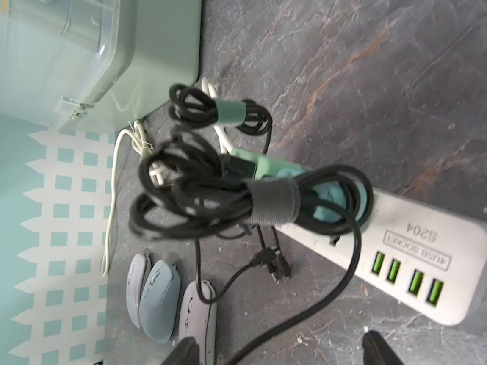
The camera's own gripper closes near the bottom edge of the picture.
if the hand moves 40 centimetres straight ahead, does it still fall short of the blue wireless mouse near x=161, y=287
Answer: no
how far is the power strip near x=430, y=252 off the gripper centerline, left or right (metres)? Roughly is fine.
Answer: Something like 0.08 metres right.
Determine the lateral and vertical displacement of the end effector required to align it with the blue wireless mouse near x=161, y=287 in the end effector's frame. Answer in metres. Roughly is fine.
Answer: Shift 0.16 metres left and 0.18 metres down.
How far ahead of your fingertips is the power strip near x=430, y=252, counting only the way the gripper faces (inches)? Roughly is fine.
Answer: 2 inches forward.
